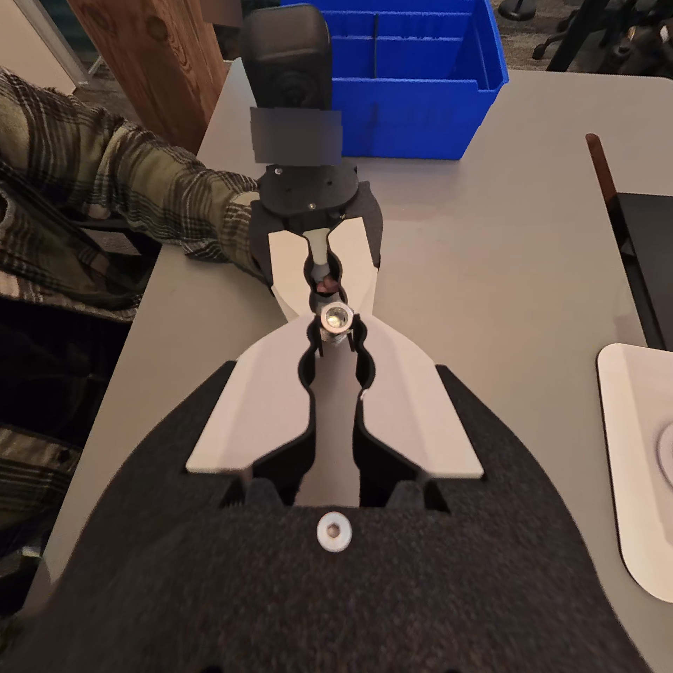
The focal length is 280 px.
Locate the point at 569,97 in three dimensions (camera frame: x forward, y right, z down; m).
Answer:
(0.463, 0.382, -0.391)

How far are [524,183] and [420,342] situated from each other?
29.3 cm

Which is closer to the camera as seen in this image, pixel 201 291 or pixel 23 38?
pixel 201 291

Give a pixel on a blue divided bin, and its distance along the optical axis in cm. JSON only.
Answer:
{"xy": [419, 94], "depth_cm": 32.6}

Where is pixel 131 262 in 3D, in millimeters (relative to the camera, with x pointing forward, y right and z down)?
(502, -363, -132)

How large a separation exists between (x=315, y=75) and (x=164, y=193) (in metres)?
0.247

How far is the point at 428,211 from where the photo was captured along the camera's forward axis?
38.2cm

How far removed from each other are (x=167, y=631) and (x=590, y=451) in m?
0.367

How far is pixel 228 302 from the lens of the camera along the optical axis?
336 millimetres

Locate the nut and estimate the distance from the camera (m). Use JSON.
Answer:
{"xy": [335, 320], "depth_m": 0.147}

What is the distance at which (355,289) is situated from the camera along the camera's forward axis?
0.595 feet

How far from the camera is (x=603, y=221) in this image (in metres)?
0.374

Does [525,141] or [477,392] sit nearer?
[477,392]

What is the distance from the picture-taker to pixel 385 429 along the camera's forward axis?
72 millimetres

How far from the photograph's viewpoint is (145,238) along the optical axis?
20.09 inches

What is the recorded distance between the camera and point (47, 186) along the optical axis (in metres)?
0.302

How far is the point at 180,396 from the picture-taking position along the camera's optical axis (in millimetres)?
297

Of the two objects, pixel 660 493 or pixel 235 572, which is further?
pixel 660 493

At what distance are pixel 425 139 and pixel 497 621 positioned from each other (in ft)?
1.549
